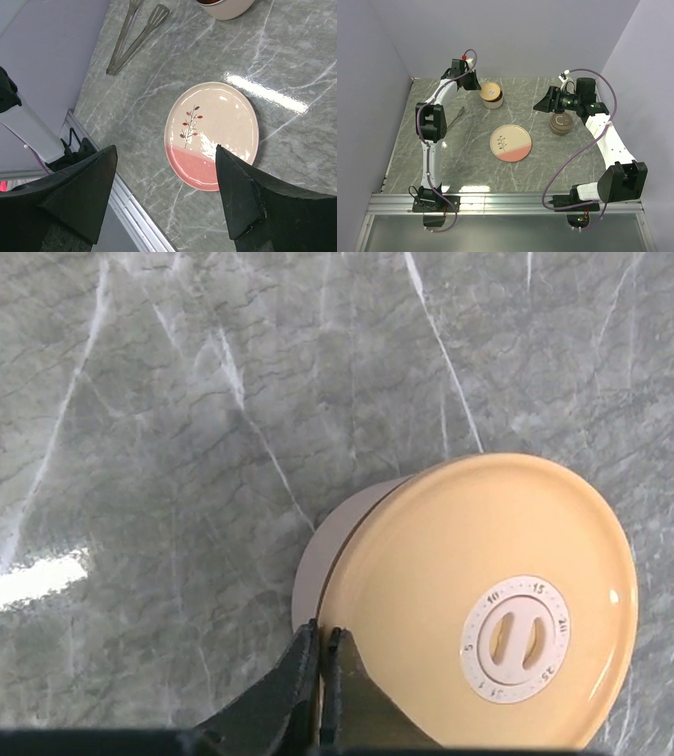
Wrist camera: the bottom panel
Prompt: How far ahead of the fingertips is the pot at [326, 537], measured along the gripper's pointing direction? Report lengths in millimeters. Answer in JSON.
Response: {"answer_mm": 71}

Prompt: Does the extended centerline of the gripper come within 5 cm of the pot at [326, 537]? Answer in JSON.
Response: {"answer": true}

